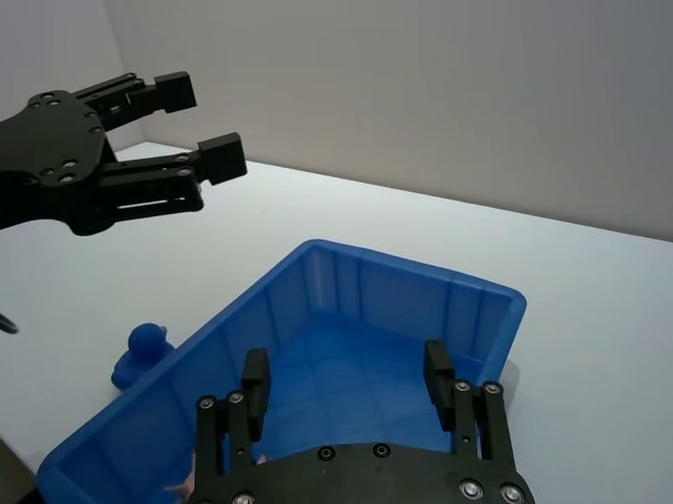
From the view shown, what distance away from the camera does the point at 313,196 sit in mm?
575

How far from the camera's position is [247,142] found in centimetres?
69.1

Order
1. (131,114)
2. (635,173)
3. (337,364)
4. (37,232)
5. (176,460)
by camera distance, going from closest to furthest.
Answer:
(131,114) → (176,460) → (337,364) → (635,173) → (37,232)

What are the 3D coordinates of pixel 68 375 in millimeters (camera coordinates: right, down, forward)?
(-223, 103, 344)

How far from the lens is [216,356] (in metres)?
0.272

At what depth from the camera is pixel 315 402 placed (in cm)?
29.5

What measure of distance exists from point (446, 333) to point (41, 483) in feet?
0.849

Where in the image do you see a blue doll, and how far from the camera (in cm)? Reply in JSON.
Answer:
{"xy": [142, 352], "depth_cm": 31.3}

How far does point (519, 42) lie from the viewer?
1.373 feet

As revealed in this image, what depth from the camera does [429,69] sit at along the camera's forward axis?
479 mm

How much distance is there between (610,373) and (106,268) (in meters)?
0.493

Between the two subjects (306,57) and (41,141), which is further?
(306,57)

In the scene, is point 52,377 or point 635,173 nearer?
point 52,377

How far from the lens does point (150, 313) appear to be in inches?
15.74

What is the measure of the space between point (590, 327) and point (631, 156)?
200 mm

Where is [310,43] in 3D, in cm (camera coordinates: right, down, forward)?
(-3.2, -27.3, 53.8)

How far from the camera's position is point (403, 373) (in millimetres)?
313

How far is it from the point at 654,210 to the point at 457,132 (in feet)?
0.735
